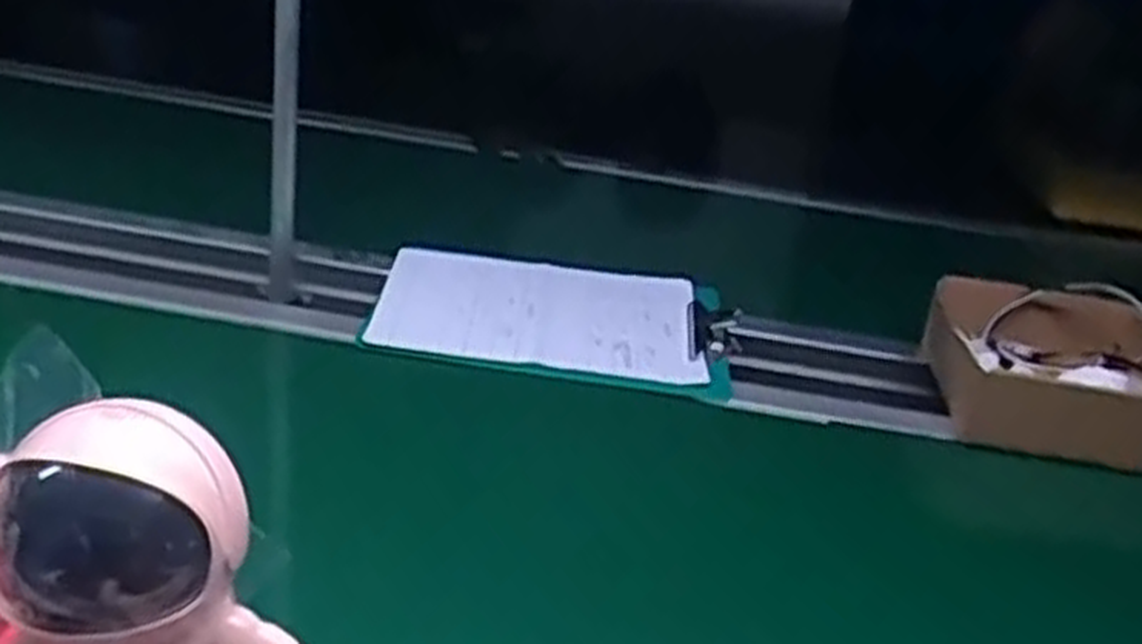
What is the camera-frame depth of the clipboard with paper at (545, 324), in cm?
102.3
